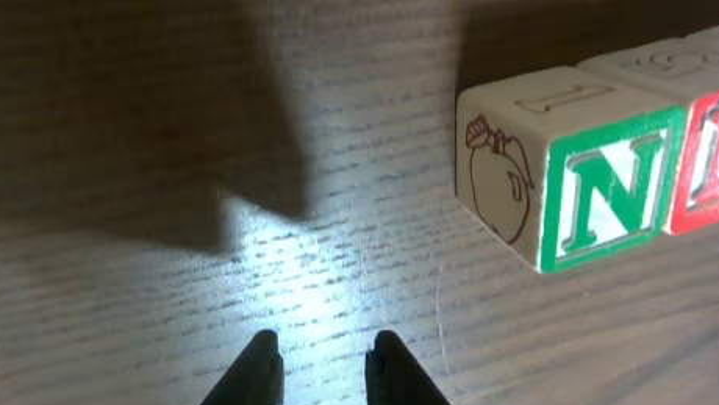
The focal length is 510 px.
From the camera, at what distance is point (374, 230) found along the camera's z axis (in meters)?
0.120

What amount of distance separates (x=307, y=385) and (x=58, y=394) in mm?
59

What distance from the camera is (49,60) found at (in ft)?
0.262

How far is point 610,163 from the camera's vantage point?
0.093m

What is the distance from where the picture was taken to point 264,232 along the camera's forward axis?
11.0 centimetres

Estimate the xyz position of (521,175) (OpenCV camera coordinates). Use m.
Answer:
(0.030, -0.005, 0.097)

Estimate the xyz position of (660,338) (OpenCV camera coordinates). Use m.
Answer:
(0.103, 0.046, 0.183)

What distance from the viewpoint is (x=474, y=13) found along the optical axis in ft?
0.342

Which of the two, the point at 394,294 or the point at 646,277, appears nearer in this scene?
the point at 394,294

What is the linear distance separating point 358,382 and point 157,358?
0.179ft

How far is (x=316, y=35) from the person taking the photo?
0.094 m

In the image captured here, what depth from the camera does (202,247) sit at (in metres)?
0.106

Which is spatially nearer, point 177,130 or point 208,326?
point 177,130

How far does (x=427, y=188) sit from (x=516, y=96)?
2.9cm

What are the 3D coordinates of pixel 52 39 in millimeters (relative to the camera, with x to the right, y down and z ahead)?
(-51, -27, 79)

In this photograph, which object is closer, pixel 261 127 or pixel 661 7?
pixel 261 127

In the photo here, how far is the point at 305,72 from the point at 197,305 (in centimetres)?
5.6

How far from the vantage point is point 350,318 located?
5.08 inches

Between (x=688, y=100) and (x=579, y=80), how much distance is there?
2.0 centimetres

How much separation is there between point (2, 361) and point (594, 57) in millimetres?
145

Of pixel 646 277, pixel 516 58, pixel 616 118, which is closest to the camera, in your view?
pixel 616 118

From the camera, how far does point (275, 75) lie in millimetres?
95

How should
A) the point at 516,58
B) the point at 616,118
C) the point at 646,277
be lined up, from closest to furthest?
the point at 616,118, the point at 516,58, the point at 646,277
